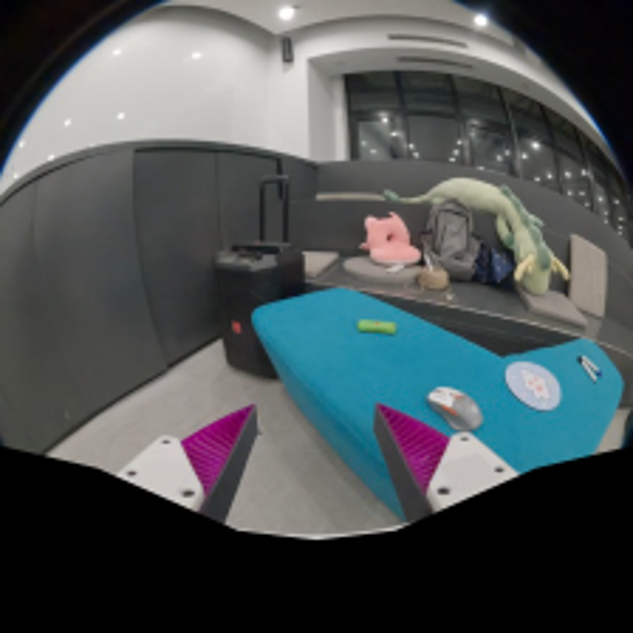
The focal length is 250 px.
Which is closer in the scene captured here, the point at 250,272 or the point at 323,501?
the point at 323,501

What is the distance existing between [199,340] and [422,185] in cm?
197.1

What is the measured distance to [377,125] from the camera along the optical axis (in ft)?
7.430

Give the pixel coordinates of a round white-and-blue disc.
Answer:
[535, 385]

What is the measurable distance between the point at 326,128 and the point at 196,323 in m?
2.304

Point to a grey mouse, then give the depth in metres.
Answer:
[456, 411], 0.372 metres

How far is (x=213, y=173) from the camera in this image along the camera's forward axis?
1.092 m

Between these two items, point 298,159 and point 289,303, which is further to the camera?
point 298,159

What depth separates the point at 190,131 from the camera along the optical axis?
151.3 centimetres

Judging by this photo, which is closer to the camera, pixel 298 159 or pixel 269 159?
pixel 269 159

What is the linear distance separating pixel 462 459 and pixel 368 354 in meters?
0.535

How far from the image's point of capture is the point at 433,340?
65.8cm

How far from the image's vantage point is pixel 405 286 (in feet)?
3.610

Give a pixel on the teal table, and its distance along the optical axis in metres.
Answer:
[382, 368], 0.552 metres

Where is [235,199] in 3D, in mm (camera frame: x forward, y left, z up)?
(1306, 482, 694)

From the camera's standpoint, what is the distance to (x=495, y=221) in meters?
1.076

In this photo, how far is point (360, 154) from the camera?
253.4cm

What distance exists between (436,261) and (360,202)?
25.10 inches

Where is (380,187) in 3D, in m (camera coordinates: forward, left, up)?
(1.829, -0.529, 1.068)

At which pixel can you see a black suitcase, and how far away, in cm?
[258, 286], 92.1 cm

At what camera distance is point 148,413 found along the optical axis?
0.867 metres
